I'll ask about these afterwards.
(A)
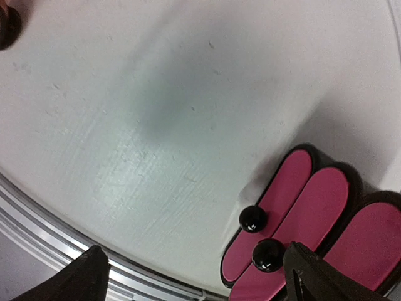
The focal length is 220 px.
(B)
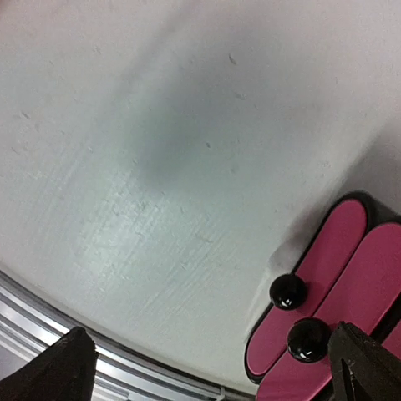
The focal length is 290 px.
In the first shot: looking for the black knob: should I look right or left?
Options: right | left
right
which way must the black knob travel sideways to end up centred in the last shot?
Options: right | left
left
